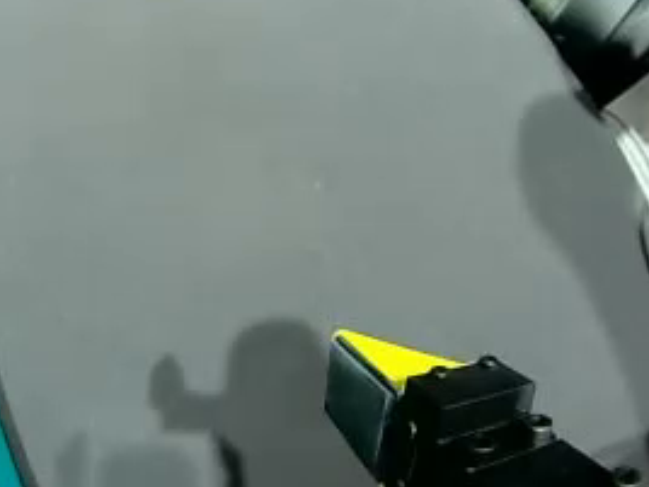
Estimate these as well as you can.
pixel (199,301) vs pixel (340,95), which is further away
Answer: Pixel (340,95).
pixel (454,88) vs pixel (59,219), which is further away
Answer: Pixel (454,88).
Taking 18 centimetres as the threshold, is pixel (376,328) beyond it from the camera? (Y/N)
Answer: Y.
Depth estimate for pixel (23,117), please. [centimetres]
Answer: 37.3 centimetres.
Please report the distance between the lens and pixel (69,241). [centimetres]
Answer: 35.7 centimetres.
